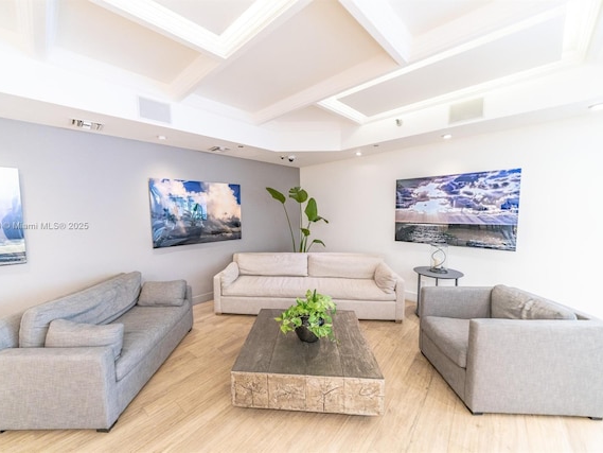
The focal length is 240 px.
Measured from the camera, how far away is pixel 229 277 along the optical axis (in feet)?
11.5

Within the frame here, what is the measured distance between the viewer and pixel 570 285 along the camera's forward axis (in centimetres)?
281

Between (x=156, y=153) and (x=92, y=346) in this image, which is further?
(x=156, y=153)

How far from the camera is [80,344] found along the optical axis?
1595 millimetres

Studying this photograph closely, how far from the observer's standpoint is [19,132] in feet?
7.42

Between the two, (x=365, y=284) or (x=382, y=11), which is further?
(x=365, y=284)

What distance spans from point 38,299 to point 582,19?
5559mm

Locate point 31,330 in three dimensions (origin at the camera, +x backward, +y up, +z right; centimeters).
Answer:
(-158, -73, -190)

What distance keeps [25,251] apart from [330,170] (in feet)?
14.6

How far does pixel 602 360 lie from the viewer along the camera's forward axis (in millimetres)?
1677

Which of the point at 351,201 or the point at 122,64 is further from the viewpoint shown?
the point at 351,201

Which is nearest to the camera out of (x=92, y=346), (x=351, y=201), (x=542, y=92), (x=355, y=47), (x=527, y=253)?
(x=92, y=346)

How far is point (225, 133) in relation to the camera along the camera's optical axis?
312cm

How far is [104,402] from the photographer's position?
1.52 m

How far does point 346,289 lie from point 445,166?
2299 millimetres

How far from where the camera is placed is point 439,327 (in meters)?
2.22

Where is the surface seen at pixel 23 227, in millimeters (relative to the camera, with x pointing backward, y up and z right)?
(-2321, -10, -2874)

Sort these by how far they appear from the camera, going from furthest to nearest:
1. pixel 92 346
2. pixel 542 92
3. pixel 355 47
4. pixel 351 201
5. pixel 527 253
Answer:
pixel 351 201, pixel 527 253, pixel 542 92, pixel 355 47, pixel 92 346

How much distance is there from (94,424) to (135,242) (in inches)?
84.0

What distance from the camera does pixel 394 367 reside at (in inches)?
90.5

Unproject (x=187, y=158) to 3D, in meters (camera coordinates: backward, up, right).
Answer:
(-3.55, 1.04, -1.76)

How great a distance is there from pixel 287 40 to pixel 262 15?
34 centimetres

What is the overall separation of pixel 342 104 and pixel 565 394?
332 cm
